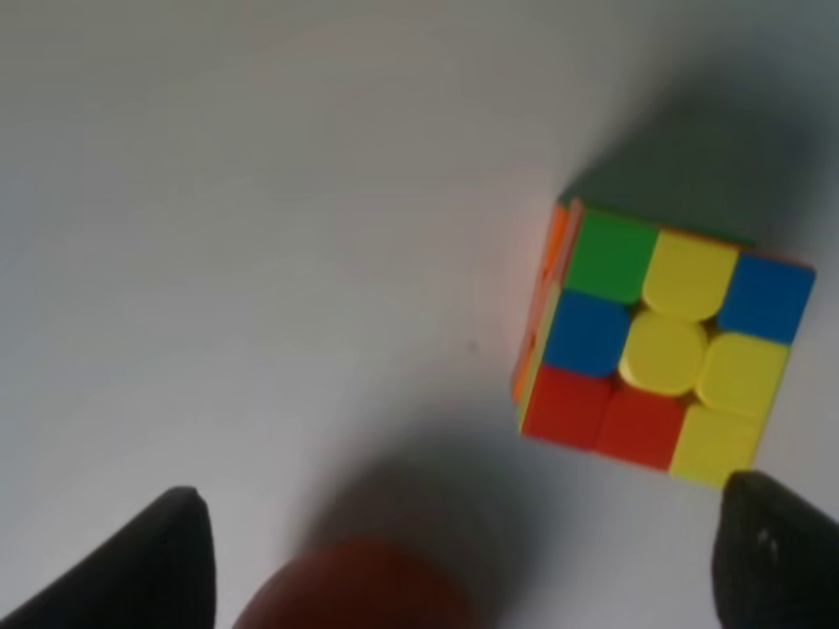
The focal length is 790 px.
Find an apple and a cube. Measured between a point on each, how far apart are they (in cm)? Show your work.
Apple: at (355, 596), depth ≈ 20.6 cm
Cube: at (662, 346), depth ≈ 19.4 cm
Gap across the image ≈ 10.0 cm
Depth gap = 20.6 - 19.4 = 1.2 cm
Straight-line distance = √(gap across the image² + depth gap²) = √(10.0² + 1.2²) = 10.1 cm
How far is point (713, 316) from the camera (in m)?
0.192
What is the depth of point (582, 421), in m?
0.198
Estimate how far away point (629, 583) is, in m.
0.262
